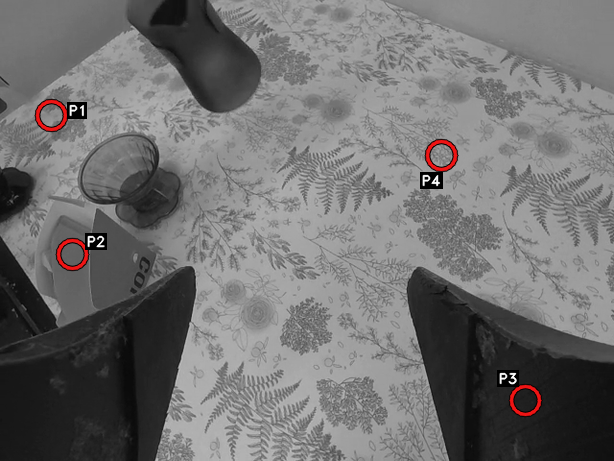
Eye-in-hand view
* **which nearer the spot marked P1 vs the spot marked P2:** spot marked P2
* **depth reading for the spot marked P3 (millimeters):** 72
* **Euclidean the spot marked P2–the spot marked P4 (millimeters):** 457
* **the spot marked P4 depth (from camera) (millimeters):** 493
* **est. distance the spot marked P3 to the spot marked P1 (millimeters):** 788
